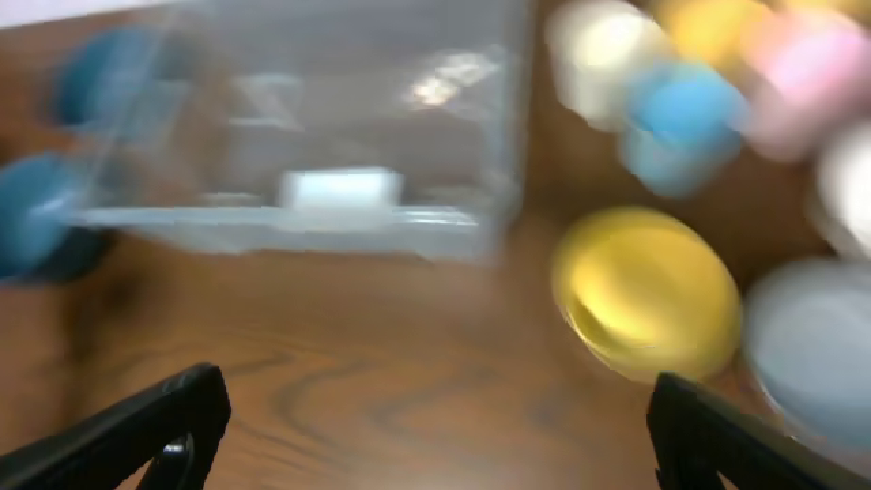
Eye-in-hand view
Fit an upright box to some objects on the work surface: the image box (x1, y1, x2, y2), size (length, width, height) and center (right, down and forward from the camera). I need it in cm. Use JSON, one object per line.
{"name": "light blue cup", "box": [621, 64, 747, 197], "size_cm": [10.3, 7.3, 8.1], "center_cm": [21.1, -9.0, 36.9]}

